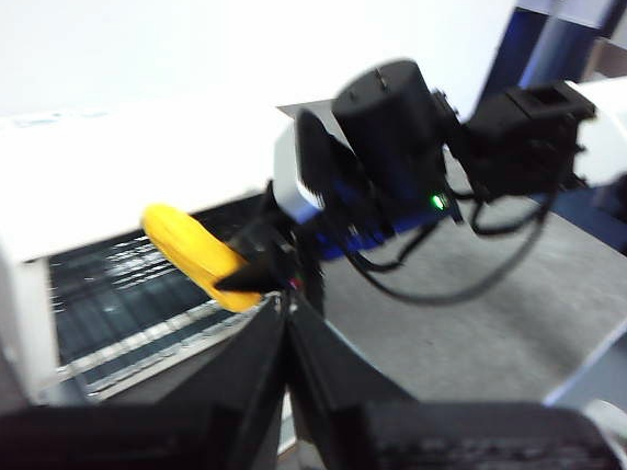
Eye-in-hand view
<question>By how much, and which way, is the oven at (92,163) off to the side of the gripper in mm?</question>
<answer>left 175</answer>
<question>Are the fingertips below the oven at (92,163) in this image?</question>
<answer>yes</answer>
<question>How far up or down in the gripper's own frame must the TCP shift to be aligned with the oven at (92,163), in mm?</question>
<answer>down 50</answer>
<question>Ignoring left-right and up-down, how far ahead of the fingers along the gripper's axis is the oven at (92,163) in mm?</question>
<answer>332</answer>
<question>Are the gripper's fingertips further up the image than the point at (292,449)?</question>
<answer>yes</answer>
